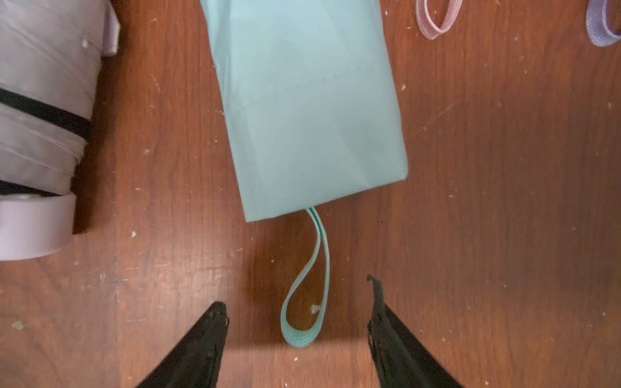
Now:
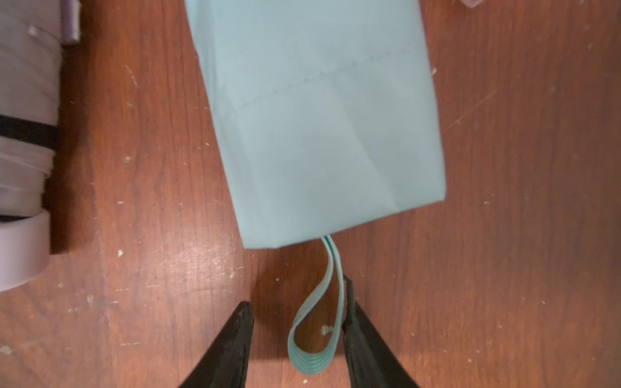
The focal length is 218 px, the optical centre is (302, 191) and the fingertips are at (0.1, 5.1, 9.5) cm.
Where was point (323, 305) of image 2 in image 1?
[313, 284]
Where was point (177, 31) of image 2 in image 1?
[196, 49]
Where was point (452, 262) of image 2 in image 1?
[424, 247]
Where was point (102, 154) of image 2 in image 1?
[125, 147]
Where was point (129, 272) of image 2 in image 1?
[140, 251]
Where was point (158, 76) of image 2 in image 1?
[178, 83]
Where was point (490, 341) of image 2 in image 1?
[461, 321]
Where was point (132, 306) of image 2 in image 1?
[140, 284]
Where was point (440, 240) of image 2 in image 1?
[413, 227]
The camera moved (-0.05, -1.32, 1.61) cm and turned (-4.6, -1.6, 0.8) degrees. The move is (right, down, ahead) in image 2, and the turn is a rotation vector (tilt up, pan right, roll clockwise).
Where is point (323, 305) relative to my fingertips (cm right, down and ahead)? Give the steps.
Match in image 1: (313, 284)
Lens distortion: small
Corrected for the turn = (313, 284) rotated by (4.6, 1.6, -0.8) degrees = (320, 264)
Shift in y = 264 - 305 = -41 px
Pixels from centre = 264 - 191 = 73 px
Depth = (focal length · move down - pixels from centre · move ahead) / shift = (218 · (-1.32) - 73 · 1.61) / (-41) = (-287.76 - 117.53) / (-41) = -405.29 / (-41) = 9.9 cm
Right of the camera ≈ 1.0 cm
Down from the camera ≈ 4.8 cm
Offset = (right, down, depth) - fingertips = (1.0, 4.8, 9.9) - (0.1, 5.1, 9.5) = (0.9, -0.3, 0.4) cm
Would the fingertips close on that exact spot? yes
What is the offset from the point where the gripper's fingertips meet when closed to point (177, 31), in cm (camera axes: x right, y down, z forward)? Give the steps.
Match in image 1: (196, 49)
Lens distortion: small
Corrected for the turn = (196, 49) rotated by (4.6, 1.6, -0.8) degrees = (195, 26)
Shift in x = 195 - 177 = 18 px
Pixels from centre = 195 - 302 = -107 px
Depth = (focal length · move right - pixels from centre · move ahead) / shift = (218 · (-0.05) - (-107) · 1.61) / 18 = (-10.9 - (-172.27)) / 18 = 161.37 / 18 = 9.0 cm
Right of the camera ≈ -5.1 cm
Down from the camera ≈ -6.2 cm
Offset = (right, down, depth) - fingertips = (-5.1, -6.2, 9.0) - (0.1, 5.1, 9.5) = (-5.2, -11.3, -0.5) cm
Would the fingertips close on that exact spot? no
